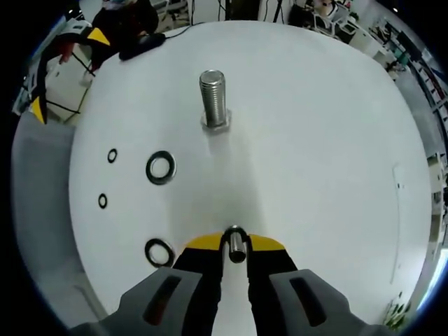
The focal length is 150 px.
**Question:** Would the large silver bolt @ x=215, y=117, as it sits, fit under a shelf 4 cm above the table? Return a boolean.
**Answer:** False

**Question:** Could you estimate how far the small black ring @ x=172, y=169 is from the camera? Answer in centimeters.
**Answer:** Around 14.0 cm

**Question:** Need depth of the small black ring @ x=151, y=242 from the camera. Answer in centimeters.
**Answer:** Around 12.3 cm

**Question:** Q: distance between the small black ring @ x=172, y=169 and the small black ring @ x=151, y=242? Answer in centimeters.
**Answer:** Around 7.9 cm

